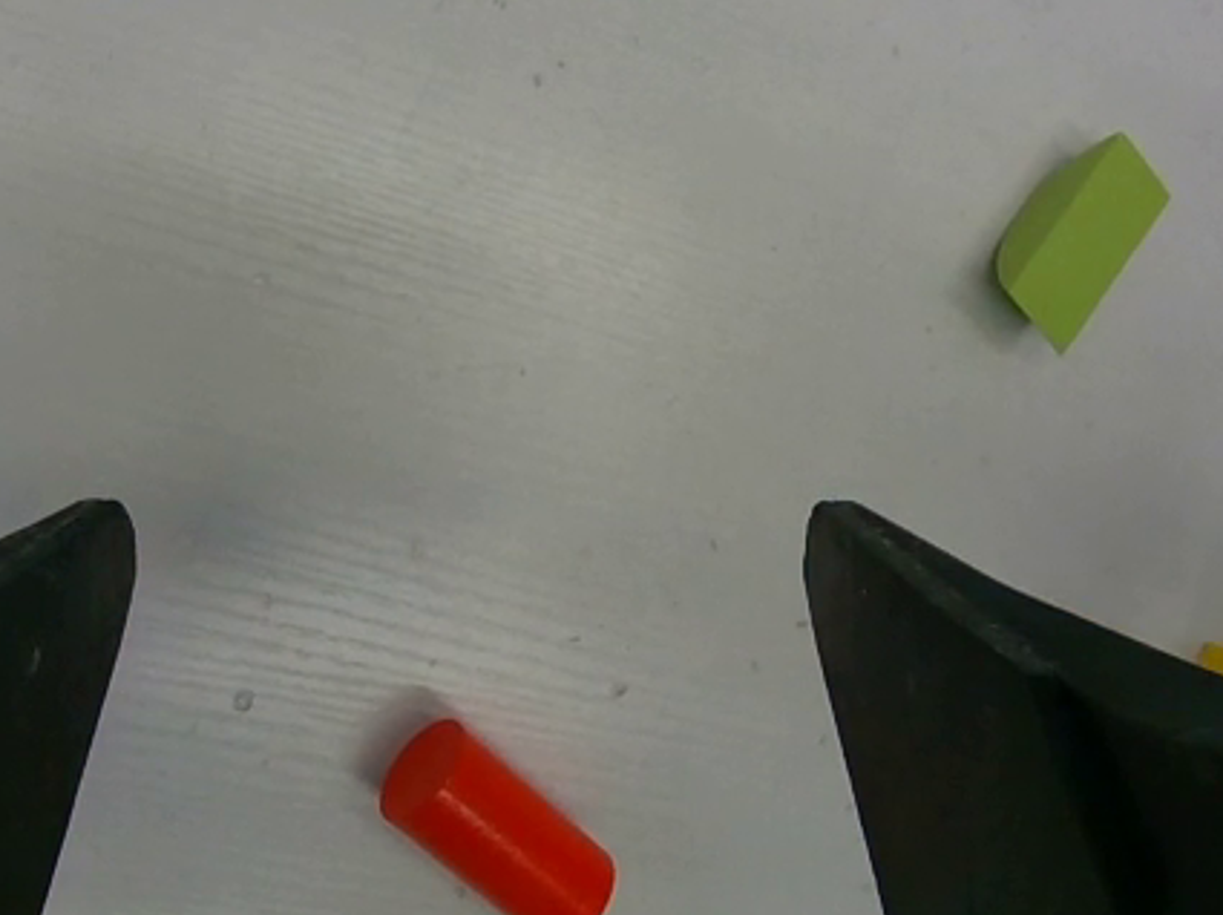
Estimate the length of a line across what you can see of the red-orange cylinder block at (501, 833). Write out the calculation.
True size ~ 2.3 cm
Edge pixels: (462, 880), (537, 792)
Size in the image = sqrt((537 - 462)**2 + (880 - 792)**2) = 116 px
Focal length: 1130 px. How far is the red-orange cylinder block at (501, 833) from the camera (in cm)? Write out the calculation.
Distance = focal length * true size / size in the image = 1130 * 2.3 / 116 = 22.4 cm
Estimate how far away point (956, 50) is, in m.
0.276
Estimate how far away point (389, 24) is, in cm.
22.6
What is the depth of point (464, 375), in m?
0.238
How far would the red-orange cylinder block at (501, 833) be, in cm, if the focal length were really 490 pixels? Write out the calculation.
Distance = focal length * true size / size in the image = 490 * 2.3 / 116 = 9.7 cm
